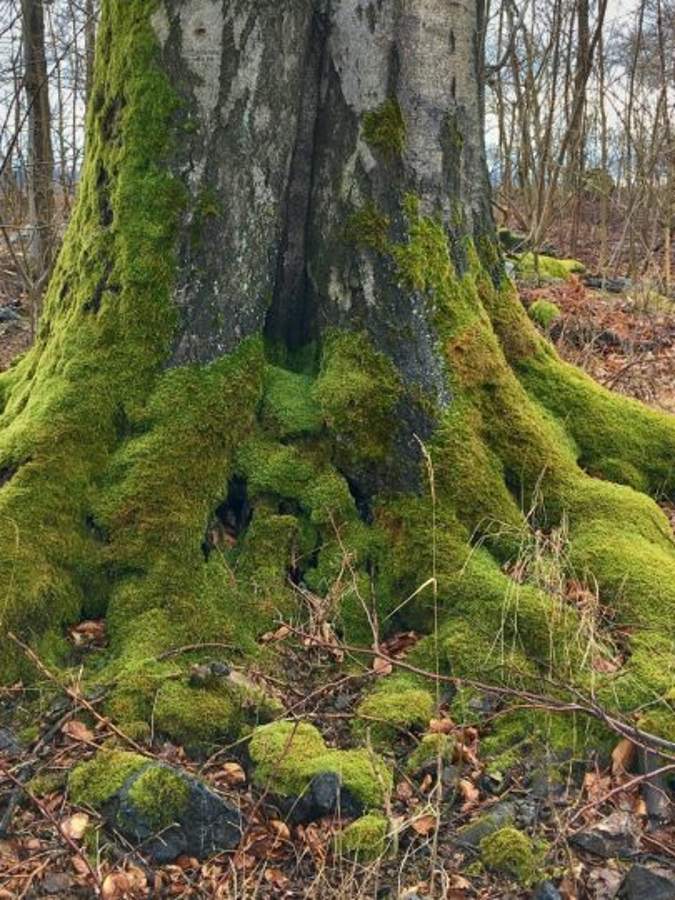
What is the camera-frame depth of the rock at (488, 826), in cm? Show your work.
Opposite edges: (455, 846), (515, 806)
Actual size parallel to the image plane ≈ 21.7 cm
Apparent size = √((515 − 455)² + (846 − 806)²) = 72 px
Focal length ≈ 920 px
Distance = focal length × actual size / apparent size = 920 × 21.7 / 72 = 277.3 cm
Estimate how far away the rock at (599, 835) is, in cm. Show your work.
Opposite edges: (568, 838), (638, 838)
Actual size parallel to the image plane ≈ 20.8 cm
Apparent size = 638 − 568 = 70 px
Distance = focal length × actual size / apparent size = 920 × 20.8 / 70 = 273.4 cm
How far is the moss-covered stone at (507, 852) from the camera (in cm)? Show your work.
Opposite edges: (478, 856), (543, 856)
Actual size parallel to the image plane ≈ 18.5 cm
Apparent size = 543 − 478 = 65 px
Distance = focal length × actual size / apparent size = 920 × 18.5 / 65 = 261.8 cm
